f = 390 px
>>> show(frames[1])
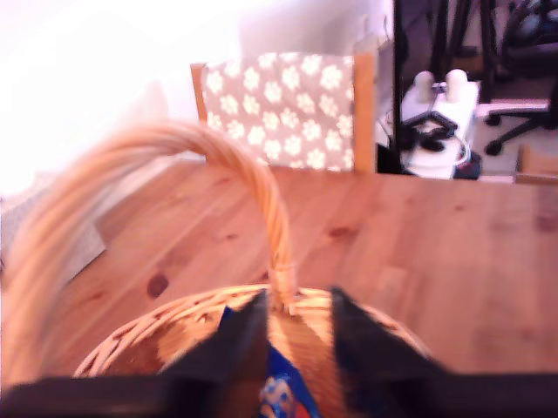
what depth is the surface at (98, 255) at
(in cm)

53.5 centimetres

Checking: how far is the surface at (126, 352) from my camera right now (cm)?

24.1 centimetres

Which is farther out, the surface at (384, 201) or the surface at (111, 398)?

the surface at (384, 201)

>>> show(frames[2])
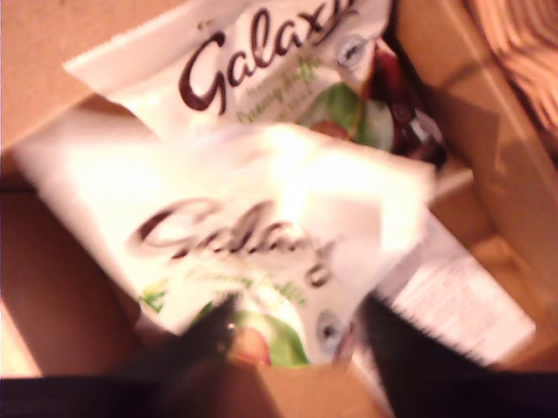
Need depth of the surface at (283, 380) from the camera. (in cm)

20.2 centimetres

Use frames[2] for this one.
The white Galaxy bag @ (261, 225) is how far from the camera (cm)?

12.4 centimetres

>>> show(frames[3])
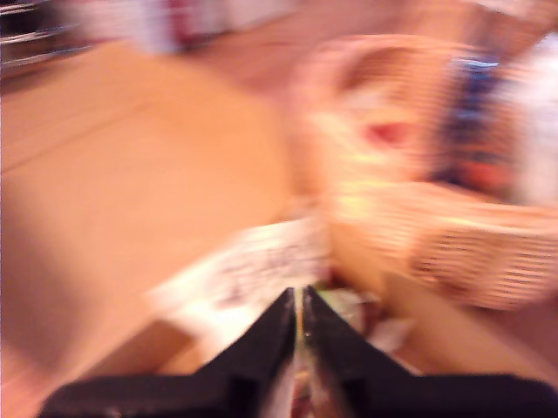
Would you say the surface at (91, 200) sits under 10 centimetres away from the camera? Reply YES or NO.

NO

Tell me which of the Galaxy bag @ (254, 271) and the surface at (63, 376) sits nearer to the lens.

the surface at (63, 376)

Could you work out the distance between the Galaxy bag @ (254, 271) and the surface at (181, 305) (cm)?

5.0 centimetres

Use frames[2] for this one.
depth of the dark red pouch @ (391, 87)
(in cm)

16.7 centimetres

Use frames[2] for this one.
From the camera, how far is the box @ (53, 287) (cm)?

17.2 centimetres

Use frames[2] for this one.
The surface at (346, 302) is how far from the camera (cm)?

12.5 centimetres

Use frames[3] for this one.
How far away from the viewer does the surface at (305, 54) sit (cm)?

52.8 centimetres

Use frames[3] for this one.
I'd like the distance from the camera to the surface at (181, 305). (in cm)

22.9 centimetres

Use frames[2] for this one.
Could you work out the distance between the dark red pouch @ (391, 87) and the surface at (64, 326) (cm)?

17.1 centimetres

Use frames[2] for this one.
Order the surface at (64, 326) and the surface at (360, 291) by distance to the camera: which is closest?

the surface at (360, 291)

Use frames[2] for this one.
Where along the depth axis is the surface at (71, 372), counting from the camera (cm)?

15.7 centimetres

